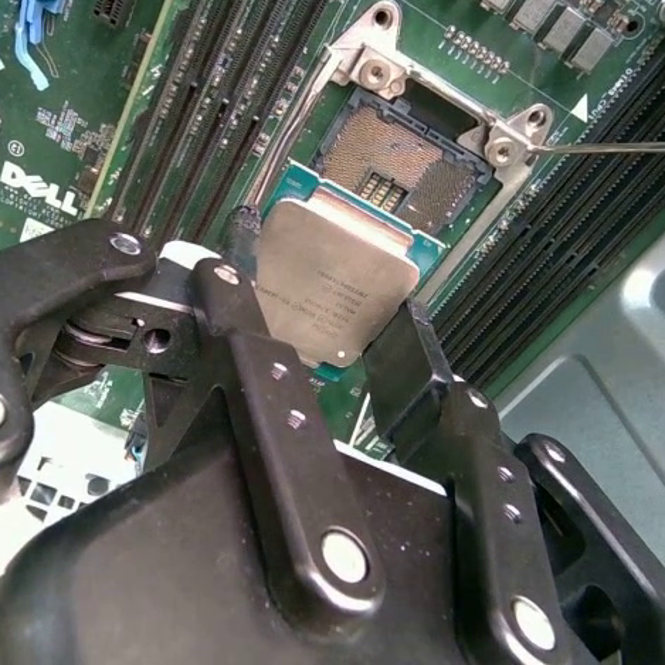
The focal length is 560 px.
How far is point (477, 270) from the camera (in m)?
0.197
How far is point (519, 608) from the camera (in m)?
0.069
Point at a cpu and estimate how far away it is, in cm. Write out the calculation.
Position in the image: (332, 282)
Endpoints: (259, 238), (395, 314)
Size in the image = sqrt((395 - 259)**2 + (314 - 238)**2) = 156 px
True size ~ 4.2 cm
Distance from the camera = focal length * true size / size in the image = 560 * 4.2 / 156 = 15.1 cm
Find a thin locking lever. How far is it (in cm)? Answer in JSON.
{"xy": [624, 146], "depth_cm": 13.9}
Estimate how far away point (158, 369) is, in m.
0.110
